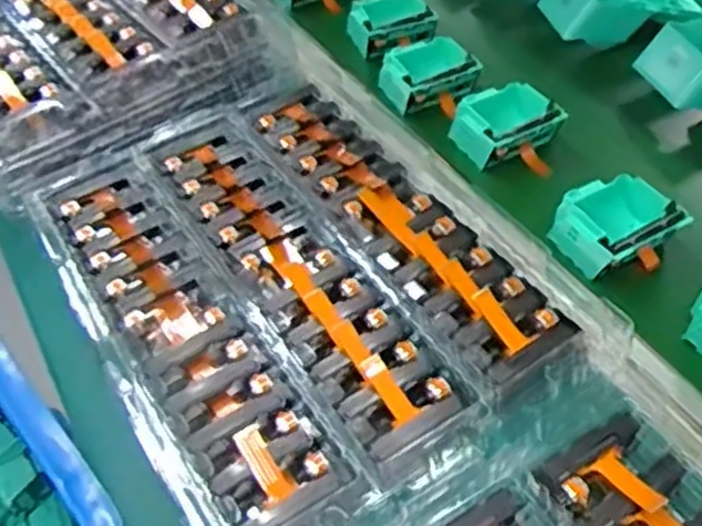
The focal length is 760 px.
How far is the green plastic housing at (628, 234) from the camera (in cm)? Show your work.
Edges: (563, 195), (658, 265)
Physical span ≈ 8.6 cm
Span in pixels = √((658 − 563)² + (265 − 195)²) = 118 px
Distance from the camera = focal length × physical span ÷ span in pixels = 760 × 8.6 ÷ 118 = 55.4 cm
